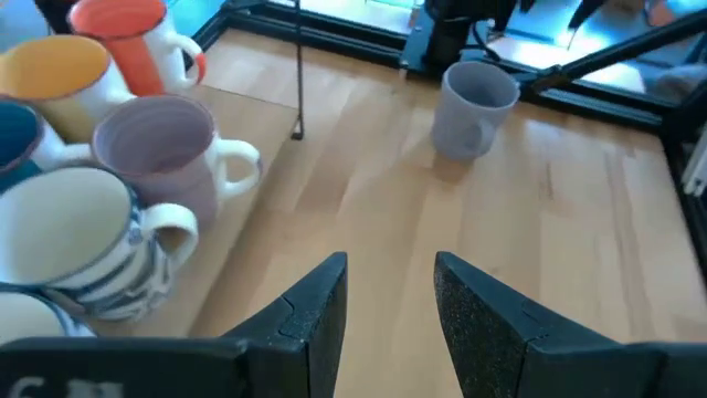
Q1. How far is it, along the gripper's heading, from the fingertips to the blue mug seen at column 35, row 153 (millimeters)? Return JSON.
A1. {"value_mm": 146}

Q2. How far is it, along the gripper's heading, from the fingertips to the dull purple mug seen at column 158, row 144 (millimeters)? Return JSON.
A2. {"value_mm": 203}

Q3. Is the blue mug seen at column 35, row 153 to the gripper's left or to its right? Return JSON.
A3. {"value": "left"}

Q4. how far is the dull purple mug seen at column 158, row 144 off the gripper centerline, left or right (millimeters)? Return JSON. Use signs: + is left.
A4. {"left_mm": 179}

